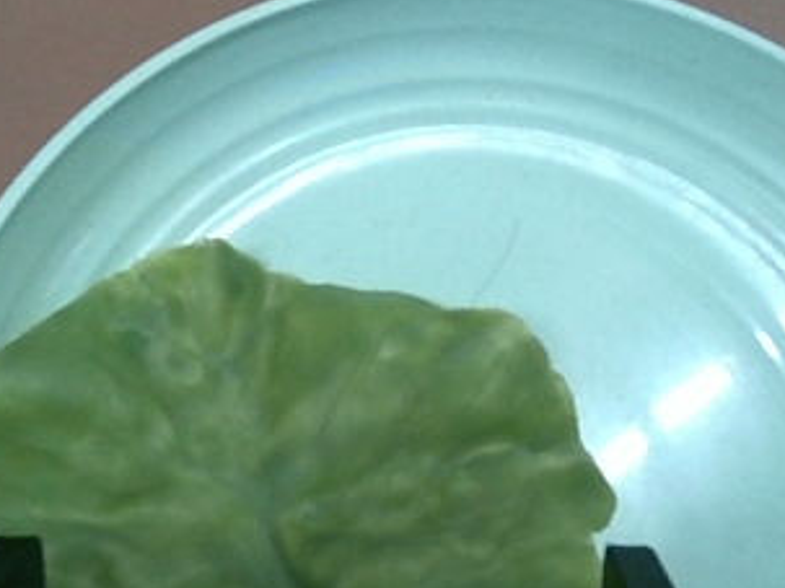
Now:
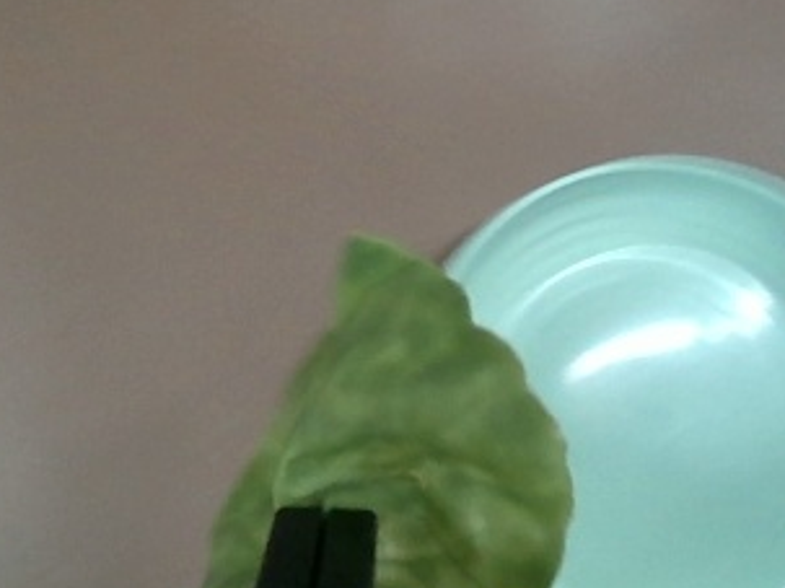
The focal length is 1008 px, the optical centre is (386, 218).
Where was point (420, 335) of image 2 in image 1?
moved
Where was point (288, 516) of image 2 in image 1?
on the gripper
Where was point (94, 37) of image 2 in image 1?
out of view
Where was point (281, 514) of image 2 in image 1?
on the gripper
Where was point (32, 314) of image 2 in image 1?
out of view
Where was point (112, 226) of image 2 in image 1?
out of view
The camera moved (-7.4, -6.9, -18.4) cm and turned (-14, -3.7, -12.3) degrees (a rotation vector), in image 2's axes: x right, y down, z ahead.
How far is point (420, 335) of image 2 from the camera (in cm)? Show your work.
Match in image 1: it moved, so can't triangulate
Depth by eye ≈ 16.9 cm
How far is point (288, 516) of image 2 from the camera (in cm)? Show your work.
Match in image 1: it moves with the camera, so can't triangulate
Depth by eye ≈ 15.4 cm
